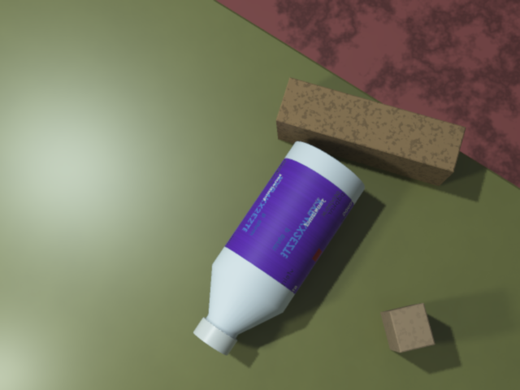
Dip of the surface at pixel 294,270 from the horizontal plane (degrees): 46 deg
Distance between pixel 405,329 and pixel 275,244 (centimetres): 10.5 cm
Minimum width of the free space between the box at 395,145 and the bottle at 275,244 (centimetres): 0.7 cm
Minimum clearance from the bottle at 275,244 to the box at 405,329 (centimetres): 6.1 cm
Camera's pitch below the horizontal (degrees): 80 deg
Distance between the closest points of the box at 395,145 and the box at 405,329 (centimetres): 9.5 cm
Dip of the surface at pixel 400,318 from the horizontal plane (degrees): 0 deg
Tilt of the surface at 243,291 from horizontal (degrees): 29 deg
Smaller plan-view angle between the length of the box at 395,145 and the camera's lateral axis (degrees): 17 deg
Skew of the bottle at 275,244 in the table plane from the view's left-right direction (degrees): 56 deg
